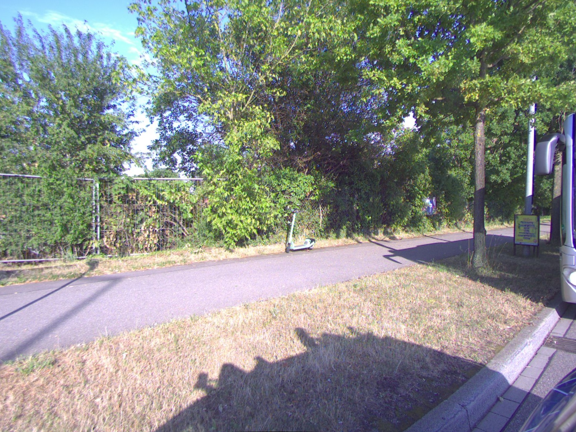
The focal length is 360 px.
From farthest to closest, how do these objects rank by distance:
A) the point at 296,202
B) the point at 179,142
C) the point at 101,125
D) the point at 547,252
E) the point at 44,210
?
the point at 547,252 > the point at 296,202 > the point at 179,142 > the point at 101,125 > the point at 44,210

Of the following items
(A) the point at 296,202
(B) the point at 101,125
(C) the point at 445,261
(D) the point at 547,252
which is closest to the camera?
(B) the point at 101,125

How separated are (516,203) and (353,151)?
2256cm

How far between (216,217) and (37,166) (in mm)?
4068

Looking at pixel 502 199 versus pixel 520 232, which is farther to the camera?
pixel 502 199

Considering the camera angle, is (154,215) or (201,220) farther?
(201,220)

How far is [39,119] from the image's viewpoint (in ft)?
24.8

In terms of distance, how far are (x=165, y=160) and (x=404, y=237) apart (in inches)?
377

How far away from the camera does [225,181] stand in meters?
8.81

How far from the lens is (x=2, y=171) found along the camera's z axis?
7.60 m

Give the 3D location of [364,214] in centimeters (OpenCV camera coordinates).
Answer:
(290, -6, 1373)

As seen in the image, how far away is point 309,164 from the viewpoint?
1181 cm

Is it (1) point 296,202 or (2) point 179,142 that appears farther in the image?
(1) point 296,202

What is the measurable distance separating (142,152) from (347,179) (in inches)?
293

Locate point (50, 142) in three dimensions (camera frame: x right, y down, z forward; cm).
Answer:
(-538, -161, 792)

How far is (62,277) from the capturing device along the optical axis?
19.5 ft

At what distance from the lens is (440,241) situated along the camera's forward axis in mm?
13894

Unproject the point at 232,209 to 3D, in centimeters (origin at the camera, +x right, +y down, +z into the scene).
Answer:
(-127, -14, 811)

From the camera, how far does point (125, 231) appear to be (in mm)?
8767

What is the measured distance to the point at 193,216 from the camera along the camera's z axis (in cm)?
978

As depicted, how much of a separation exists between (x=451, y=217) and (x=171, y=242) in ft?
52.3

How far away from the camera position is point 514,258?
9986 millimetres

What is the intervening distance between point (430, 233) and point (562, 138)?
12.1 meters
